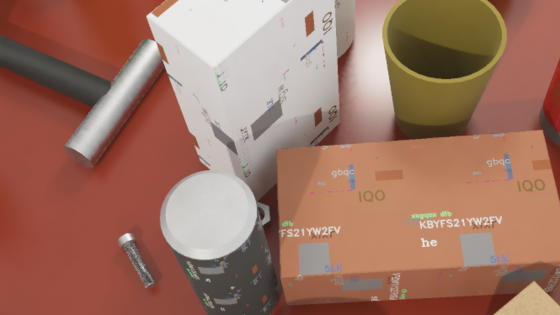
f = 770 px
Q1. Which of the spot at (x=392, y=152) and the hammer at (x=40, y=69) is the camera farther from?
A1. hammer at (x=40, y=69)

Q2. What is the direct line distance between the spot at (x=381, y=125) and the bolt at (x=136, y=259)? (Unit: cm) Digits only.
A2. 20.6

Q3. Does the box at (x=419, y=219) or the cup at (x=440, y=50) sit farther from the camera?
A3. cup

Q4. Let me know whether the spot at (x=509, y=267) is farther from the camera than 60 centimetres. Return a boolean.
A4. false

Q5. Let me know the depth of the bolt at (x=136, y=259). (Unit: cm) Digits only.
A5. 53.4

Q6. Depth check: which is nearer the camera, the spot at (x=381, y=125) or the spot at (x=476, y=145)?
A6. spot at (x=476, y=145)

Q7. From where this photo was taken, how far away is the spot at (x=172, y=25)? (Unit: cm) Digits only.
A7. 42.5

